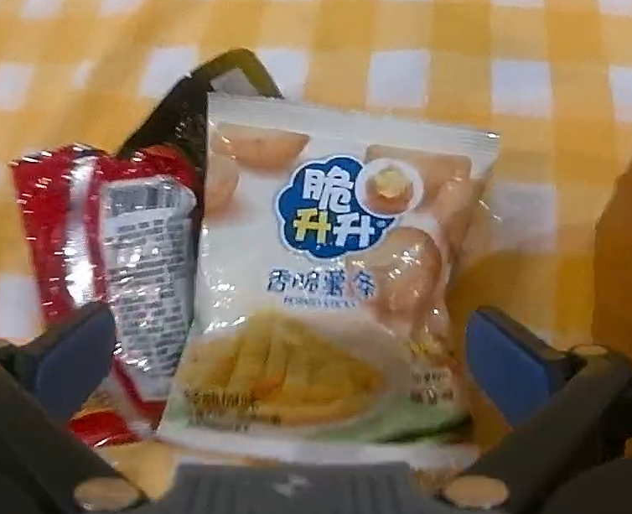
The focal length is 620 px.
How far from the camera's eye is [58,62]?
0.30 meters

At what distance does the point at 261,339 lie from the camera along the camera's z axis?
0.19 metres

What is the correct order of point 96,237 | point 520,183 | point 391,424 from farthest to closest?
point 520,183 > point 96,237 > point 391,424

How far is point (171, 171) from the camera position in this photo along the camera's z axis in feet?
0.73

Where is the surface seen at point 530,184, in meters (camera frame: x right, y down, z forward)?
(0.087, -0.028, 0.245)

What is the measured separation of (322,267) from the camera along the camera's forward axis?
7.60 inches

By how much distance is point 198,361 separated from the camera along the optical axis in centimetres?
19.7

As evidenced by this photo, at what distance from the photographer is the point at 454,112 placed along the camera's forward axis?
26.0 centimetres

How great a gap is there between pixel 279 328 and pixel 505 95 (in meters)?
0.15

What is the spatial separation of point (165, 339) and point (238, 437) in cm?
4.3

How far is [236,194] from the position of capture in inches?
8.02

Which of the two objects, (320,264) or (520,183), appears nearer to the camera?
(320,264)

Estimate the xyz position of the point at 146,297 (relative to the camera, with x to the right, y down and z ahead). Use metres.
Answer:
(-0.058, 0.015, 0.212)

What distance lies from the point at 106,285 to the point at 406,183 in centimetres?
10.9

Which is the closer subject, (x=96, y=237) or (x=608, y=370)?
(x=608, y=370)

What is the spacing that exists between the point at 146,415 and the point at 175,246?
0.06m

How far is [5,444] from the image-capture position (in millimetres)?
68

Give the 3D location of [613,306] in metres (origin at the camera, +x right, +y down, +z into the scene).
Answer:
(0.103, 0.020, 0.202)

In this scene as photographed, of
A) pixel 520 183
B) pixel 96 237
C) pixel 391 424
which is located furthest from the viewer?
pixel 520 183

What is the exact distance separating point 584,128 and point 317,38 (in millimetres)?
130

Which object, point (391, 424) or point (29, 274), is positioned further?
point (29, 274)

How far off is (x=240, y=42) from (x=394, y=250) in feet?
0.49

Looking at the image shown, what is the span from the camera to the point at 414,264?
19.1 centimetres
